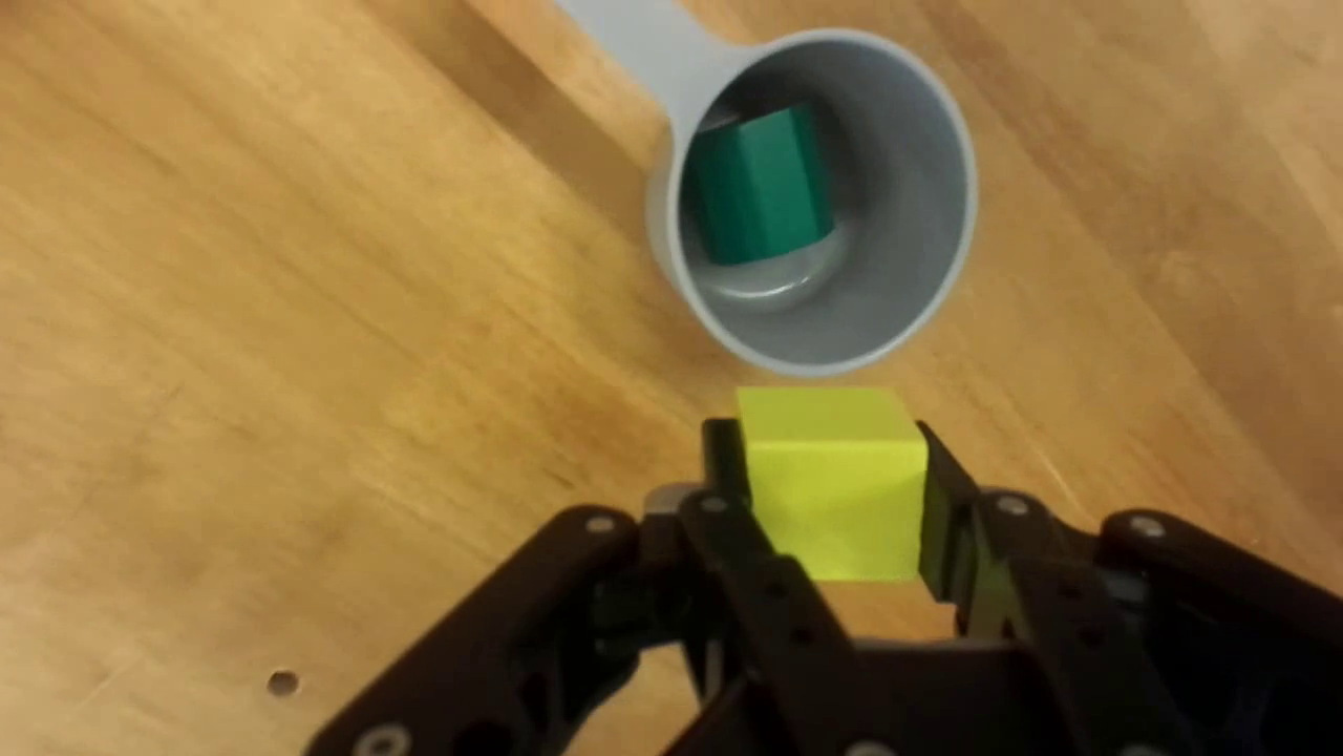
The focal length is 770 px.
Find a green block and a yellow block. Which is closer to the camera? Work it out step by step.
Green block: pixel (763, 187), depth ≈ 21.3 cm
Yellow block: pixel (836, 513), depth ≈ 14.7 cm
Depths: 14.7 < 21.3
Answer: yellow block
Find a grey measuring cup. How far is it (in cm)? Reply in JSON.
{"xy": [930, 242], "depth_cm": 22.4}
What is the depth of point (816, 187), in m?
0.219
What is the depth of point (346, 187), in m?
0.222
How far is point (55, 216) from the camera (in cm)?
20.6
